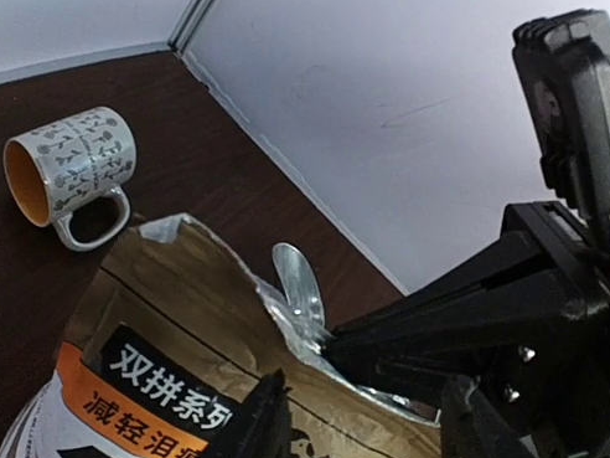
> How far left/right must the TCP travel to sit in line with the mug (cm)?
It's 25.8 centimeters left.
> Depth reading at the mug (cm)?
Close to 31.0 centimeters.
